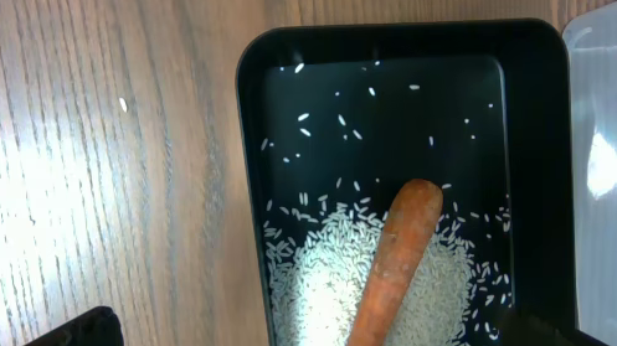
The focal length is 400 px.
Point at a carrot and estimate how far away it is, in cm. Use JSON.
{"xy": [416, 208], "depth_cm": 22.3}
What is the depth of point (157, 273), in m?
0.22
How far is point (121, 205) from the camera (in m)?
0.21
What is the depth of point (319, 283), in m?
0.24
